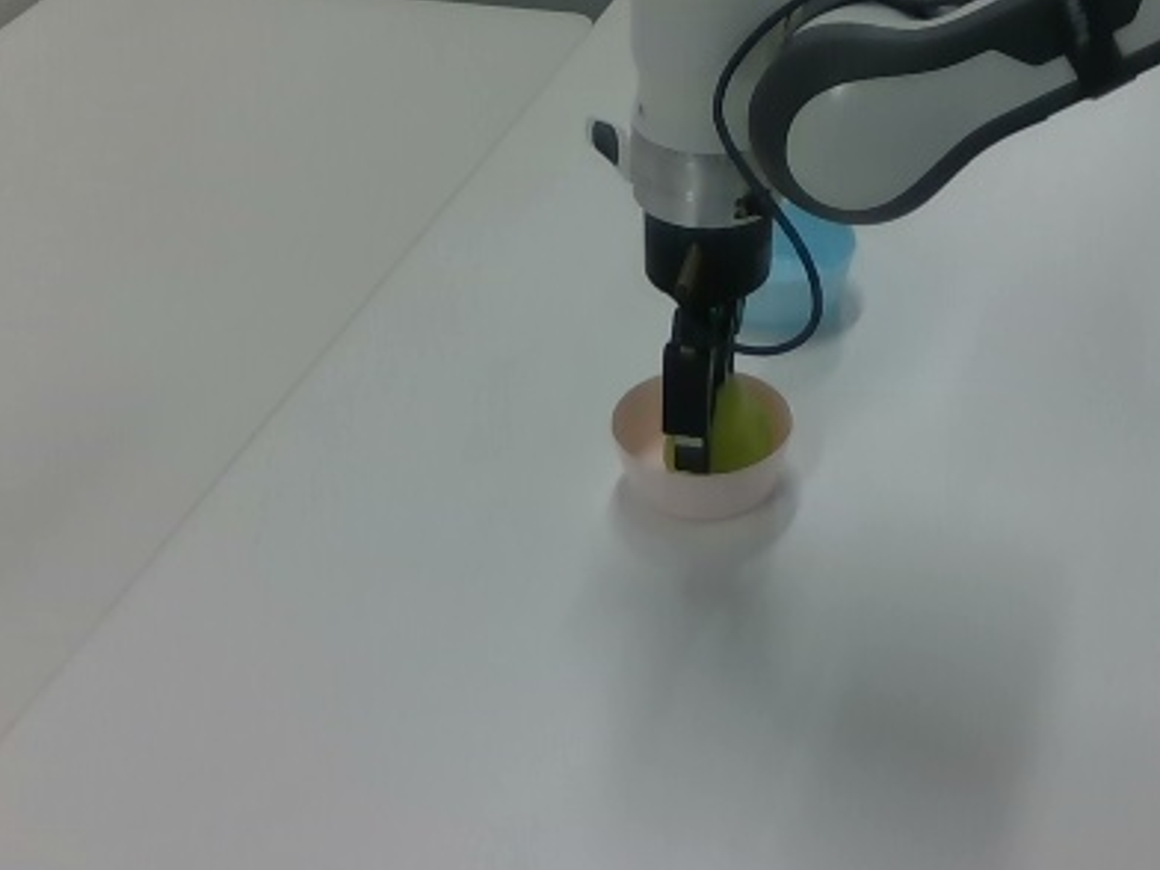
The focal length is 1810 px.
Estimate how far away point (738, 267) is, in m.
1.013
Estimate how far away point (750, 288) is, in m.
1.026
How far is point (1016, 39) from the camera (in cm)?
81.0
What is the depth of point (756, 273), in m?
1.023
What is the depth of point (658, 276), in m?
1.031
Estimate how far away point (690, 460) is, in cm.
107.4
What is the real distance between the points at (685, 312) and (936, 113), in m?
0.239
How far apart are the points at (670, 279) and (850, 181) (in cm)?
19.3
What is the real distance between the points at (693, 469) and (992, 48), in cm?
34.9
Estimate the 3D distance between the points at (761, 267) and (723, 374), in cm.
6.8
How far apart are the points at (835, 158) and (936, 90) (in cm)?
5.5
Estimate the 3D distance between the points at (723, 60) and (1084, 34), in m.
0.192
